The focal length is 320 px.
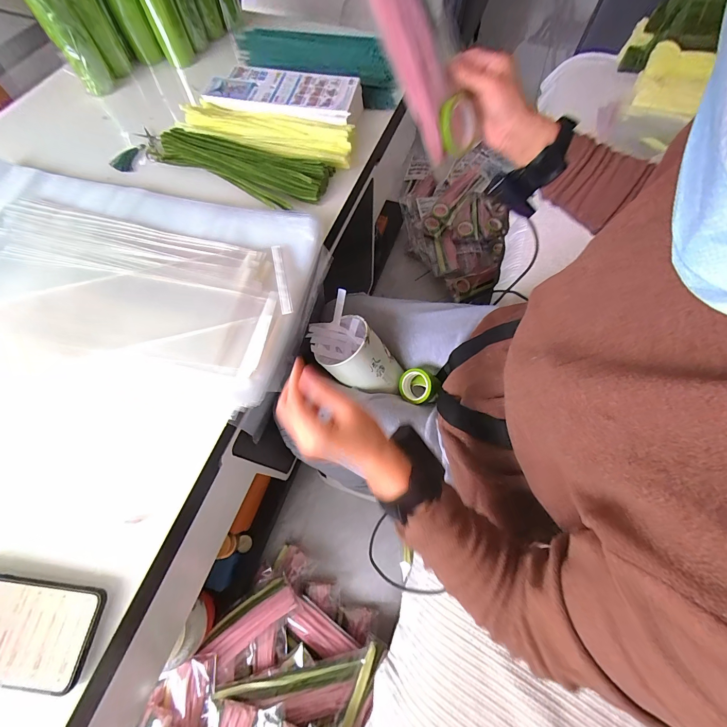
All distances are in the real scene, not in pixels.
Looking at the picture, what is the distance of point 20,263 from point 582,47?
168.0 centimetres

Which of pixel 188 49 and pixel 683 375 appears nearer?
pixel 683 375

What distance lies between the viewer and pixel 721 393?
5.85 inches

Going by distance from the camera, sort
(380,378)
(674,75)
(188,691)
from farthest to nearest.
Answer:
(674,75)
(188,691)
(380,378)

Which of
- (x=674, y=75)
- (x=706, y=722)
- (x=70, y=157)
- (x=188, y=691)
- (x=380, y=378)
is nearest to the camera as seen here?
(x=706, y=722)

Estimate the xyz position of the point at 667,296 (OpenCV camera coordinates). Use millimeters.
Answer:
(193, -42, 205)

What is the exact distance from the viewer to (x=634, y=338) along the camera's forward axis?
21.9cm

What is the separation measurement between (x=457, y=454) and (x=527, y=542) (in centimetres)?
11.8

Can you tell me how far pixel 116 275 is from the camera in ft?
1.510

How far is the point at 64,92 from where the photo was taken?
68.1cm

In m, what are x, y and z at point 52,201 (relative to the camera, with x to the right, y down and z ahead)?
(-0.522, -0.272, 0.540)

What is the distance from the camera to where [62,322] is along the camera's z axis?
17.56 inches

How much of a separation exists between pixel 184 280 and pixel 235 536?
54.0 cm

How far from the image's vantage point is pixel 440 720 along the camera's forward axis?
0.420 meters

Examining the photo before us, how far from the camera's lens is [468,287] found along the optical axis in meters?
1.095

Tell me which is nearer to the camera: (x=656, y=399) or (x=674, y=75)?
(x=656, y=399)

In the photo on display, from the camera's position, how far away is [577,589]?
8.48 inches

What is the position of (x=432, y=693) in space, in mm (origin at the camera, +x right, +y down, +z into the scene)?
(94, 448, 437)

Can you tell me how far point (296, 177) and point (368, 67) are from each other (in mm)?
403

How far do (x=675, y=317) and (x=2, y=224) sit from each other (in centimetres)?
84.5

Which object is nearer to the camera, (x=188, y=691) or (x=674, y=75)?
(x=188, y=691)

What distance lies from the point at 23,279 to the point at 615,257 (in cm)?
72.4

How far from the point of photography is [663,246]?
8.46 inches
